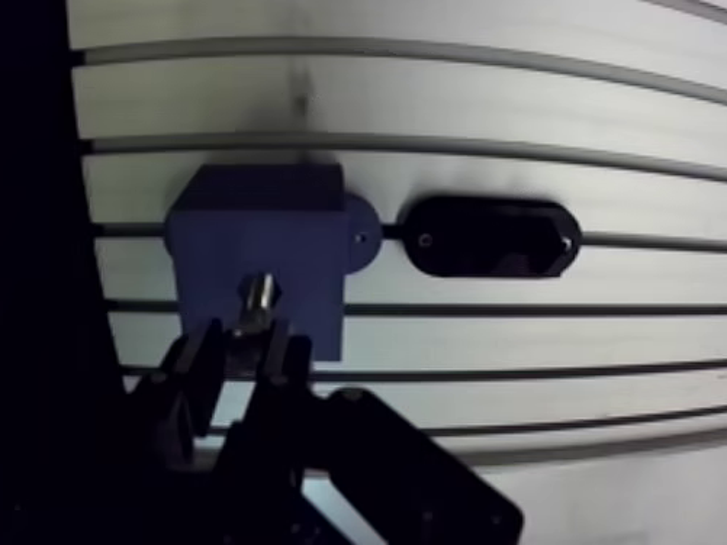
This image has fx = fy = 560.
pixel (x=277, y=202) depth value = 23 cm.
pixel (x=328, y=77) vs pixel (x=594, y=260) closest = Pixel (x=328, y=77).
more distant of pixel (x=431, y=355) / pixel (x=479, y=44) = Pixel (x=431, y=355).
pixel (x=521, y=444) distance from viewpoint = 39 cm.
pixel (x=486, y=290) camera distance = 33 cm.
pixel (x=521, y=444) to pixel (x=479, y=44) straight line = 28 cm.
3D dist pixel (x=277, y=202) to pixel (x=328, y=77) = 8 cm.
